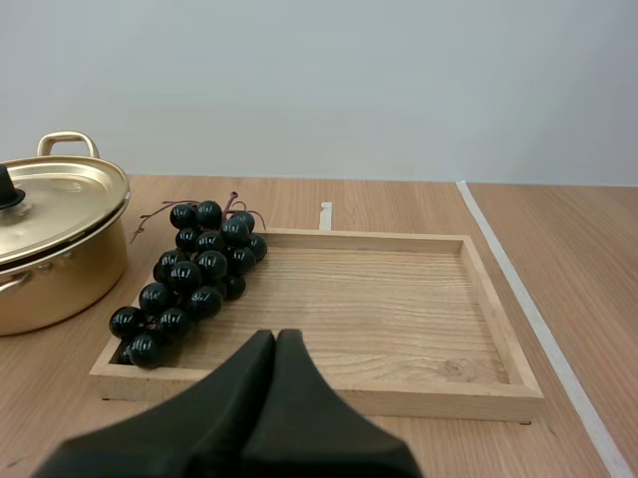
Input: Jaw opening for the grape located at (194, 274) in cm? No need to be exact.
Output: 2 cm
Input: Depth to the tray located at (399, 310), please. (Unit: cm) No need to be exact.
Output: 29 cm
